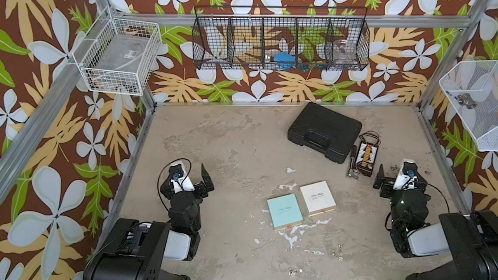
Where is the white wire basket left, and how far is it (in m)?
(117, 57), 0.863 m
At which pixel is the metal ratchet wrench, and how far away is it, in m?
(352, 172), 1.003 m
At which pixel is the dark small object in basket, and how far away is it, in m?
(465, 99), 0.875 m
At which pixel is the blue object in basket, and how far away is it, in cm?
(284, 60), 95.6 cm
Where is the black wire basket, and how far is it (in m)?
(251, 39), 0.994 m
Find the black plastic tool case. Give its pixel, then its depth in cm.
(332, 133), 106.3 cm
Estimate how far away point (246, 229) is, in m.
0.91
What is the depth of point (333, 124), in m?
1.09
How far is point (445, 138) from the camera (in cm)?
112.2
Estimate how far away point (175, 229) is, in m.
0.71
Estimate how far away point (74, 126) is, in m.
0.79
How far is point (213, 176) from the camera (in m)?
1.02
